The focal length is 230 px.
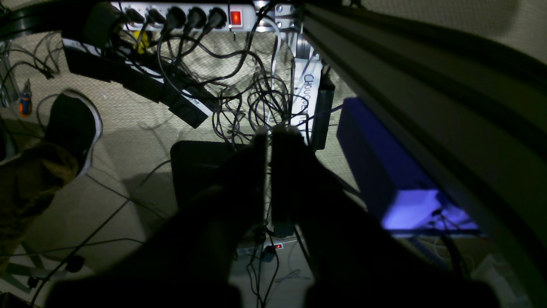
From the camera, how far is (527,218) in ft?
0.270

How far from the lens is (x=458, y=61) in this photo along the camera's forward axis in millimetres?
112

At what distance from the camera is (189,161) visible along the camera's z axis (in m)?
0.806

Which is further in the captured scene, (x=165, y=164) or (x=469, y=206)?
(x=165, y=164)

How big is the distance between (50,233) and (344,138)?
138.8 centimetres

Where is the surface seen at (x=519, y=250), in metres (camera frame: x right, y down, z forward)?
(0.090, 0.035, 0.085)

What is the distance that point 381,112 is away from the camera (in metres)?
0.174

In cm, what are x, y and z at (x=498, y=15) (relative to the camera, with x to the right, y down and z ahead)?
(67.0, -42.9, 68.9)

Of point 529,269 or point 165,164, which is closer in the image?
point 529,269

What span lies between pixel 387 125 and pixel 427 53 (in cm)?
5.1

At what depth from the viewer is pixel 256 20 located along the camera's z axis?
0.479 m

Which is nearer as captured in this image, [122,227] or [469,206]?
[469,206]

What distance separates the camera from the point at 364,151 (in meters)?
0.162

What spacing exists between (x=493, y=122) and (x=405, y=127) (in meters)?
0.054

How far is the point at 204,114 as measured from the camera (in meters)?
0.661

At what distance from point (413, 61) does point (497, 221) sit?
9.9cm

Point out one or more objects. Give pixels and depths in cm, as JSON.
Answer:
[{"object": "power strip", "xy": [245, 18], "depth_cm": 47.6}, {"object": "blue box", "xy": [384, 171], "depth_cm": 13.7}, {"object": "shoe", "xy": [73, 124], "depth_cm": 70.1}]

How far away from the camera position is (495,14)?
2.262ft
